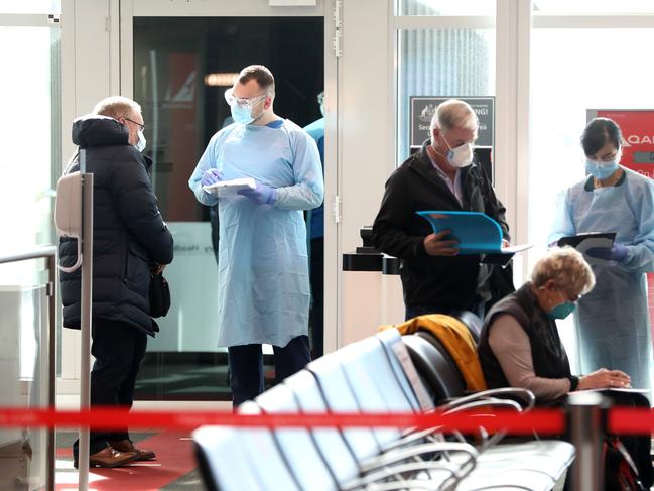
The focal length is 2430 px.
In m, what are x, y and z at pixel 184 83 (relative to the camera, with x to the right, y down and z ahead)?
(-0.90, -1.02, 15.29)

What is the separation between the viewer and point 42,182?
1540 cm

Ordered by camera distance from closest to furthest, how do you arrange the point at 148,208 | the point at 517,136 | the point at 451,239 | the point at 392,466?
the point at 392,466
the point at 451,239
the point at 148,208
the point at 517,136

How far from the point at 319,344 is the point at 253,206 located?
2834 millimetres

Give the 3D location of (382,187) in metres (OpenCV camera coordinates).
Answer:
(0.34, -0.36, 14.84)

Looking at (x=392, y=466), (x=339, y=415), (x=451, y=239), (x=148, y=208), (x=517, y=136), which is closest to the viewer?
(x=339, y=415)

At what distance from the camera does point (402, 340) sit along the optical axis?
860 cm

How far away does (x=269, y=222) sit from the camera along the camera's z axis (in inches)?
492

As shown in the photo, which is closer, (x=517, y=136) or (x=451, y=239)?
(x=451, y=239)

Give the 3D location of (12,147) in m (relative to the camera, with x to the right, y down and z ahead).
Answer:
(-2.00, -0.62, 15.45)

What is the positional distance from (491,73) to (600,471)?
10.7 meters

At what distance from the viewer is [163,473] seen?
11.8 m

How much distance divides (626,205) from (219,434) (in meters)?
7.39

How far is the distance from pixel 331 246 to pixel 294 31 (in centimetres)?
136

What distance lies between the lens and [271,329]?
40.9ft

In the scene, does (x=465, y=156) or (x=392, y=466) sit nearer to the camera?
(x=392, y=466)

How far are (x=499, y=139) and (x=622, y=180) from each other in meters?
2.73

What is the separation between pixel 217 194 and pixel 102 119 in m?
1.04

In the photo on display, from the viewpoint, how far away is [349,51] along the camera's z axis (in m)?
14.9

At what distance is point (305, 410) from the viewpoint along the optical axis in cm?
614

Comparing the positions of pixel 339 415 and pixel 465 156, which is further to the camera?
pixel 465 156

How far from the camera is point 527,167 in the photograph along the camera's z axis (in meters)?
14.6

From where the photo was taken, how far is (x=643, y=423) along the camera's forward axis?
436 centimetres
